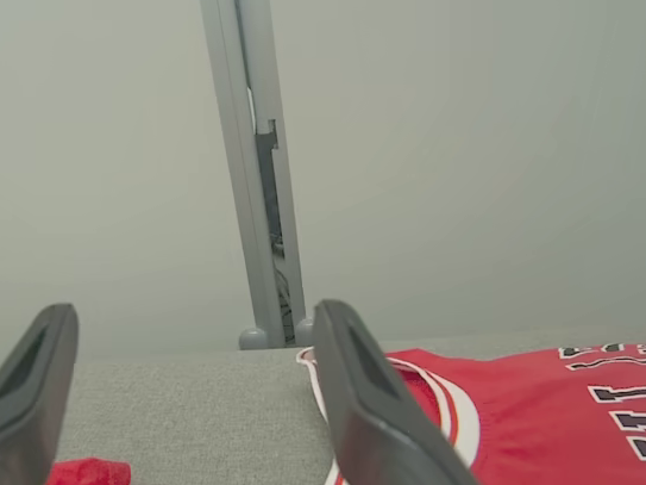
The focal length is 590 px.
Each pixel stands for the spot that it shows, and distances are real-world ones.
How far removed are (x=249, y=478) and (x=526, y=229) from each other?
20.78 inches

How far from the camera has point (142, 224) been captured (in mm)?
727

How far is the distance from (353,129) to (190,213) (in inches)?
8.69

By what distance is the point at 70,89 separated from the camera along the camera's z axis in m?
0.657

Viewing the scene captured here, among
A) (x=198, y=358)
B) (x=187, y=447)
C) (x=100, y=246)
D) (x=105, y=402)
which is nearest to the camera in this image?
(x=187, y=447)

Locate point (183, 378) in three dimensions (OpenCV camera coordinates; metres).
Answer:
(-0.106, 0.105, 0.445)

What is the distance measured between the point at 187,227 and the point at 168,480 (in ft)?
1.447

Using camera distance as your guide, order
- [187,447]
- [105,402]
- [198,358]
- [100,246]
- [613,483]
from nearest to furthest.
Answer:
1. [613,483]
2. [187,447]
3. [105,402]
4. [198,358]
5. [100,246]

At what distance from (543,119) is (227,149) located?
348 mm

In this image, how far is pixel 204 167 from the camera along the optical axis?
704 millimetres

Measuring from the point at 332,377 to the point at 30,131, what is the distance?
2.284 feet

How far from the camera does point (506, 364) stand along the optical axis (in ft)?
1.241

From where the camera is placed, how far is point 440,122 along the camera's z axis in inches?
27.68

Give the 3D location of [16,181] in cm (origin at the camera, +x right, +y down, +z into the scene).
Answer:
(-39.1, -7.7, 69.5)

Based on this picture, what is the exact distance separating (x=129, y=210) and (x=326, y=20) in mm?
326

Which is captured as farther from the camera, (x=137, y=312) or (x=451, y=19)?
(x=137, y=312)

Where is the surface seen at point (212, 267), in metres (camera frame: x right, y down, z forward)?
(-0.142, 0.033, 0.755)

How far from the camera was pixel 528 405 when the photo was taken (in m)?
0.333

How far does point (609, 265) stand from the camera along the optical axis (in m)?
0.778

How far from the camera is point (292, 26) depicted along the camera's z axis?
25.81 inches

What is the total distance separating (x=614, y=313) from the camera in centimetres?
80.4

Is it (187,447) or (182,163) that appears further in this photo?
(182,163)

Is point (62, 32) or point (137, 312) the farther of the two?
point (137, 312)
